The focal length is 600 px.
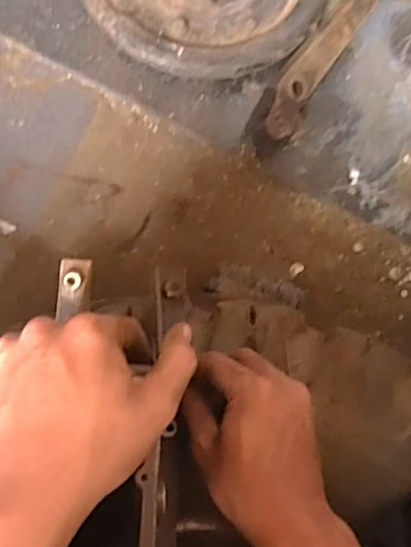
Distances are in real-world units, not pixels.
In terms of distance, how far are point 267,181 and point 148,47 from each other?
0.202 metres

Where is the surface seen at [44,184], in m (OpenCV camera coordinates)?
(-0.182, -0.101, 0.667)

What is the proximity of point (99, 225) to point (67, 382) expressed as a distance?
400 mm

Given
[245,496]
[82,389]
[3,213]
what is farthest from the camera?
[3,213]

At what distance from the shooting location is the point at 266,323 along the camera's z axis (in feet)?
1.618

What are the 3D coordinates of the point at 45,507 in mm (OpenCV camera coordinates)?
(-73, 107, 272)

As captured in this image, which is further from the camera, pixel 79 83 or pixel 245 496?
pixel 79 83

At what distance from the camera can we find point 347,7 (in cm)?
69.5

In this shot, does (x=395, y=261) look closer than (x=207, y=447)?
No

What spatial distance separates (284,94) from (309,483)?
1.425 ft

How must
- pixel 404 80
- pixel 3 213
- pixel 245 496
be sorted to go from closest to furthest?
1. pixel 245 496
2. pixel 3 213
3. pixel 404 80

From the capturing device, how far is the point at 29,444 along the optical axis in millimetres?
282

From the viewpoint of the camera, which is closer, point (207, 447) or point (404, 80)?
point (207, 447)

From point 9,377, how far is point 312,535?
200 mm

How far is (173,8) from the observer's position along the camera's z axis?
0.678 metres

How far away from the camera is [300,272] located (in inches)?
27.44

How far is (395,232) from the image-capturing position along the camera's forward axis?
2.339 ft

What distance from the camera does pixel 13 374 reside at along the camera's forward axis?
0.994 ft

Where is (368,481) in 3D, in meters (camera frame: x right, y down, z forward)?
(0.124, 0.159, 0.474)

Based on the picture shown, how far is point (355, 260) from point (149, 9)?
14.57 inches

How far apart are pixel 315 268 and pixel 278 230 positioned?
0.061 m

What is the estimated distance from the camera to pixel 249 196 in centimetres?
70.1

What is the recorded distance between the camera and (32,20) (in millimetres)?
672
